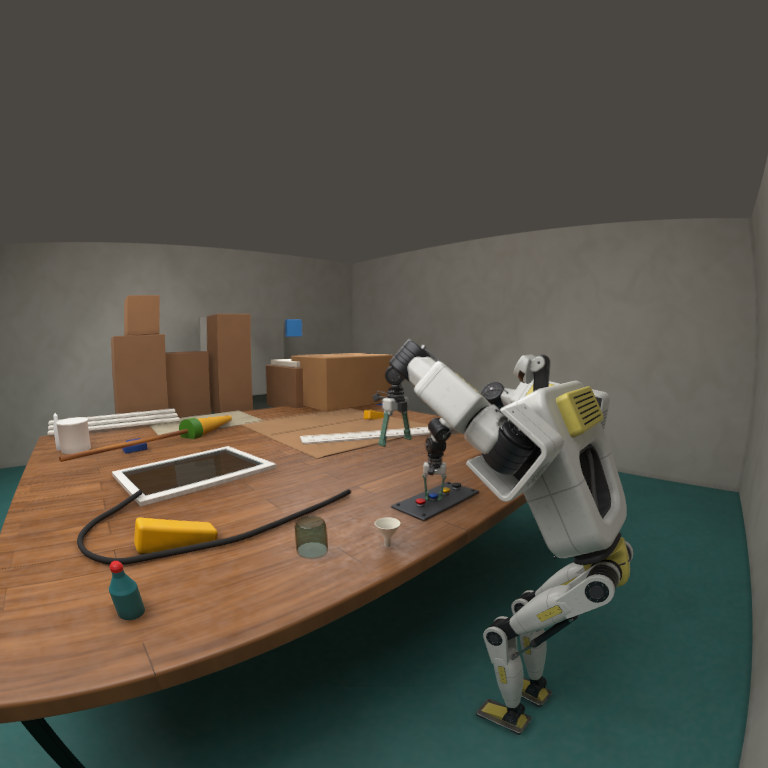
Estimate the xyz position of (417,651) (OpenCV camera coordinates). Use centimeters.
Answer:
(16.8, 134.5, 161.5)

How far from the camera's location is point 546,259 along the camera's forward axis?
14.758 ft

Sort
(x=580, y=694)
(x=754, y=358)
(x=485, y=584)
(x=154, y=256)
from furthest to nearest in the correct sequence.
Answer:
(x=154, y=256) > (x=754, y=358) > (x=485, y=584) > (x=580, y=694)

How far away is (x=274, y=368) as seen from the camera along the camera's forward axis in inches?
173.21

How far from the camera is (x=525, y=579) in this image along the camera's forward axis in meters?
2.188

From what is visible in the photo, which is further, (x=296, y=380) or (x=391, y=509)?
(x=296, y=380)

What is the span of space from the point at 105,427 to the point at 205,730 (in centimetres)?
268.8

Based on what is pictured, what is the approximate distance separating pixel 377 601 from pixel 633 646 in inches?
59.00

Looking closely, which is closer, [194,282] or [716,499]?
[716,499]

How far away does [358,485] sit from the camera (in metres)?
1.936

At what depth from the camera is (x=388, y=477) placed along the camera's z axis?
205.6cm

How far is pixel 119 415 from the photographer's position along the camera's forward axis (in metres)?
3.006

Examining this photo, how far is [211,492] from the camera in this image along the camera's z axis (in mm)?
1749

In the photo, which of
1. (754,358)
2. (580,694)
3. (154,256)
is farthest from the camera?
(154,256)

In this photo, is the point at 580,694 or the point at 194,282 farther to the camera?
the point at 194,282

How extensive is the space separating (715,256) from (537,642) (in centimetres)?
426.3

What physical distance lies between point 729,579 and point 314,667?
271.3 centimetres

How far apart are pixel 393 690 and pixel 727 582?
2.303 meters

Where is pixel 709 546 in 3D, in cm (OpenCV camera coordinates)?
(258.5, 129.0, 210.1)

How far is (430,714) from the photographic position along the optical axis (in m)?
1.201

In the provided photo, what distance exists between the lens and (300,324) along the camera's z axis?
4.828 metres

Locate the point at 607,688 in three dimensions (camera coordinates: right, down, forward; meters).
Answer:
(1.026, 1.398, 1.168)

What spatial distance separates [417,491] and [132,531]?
1.331m
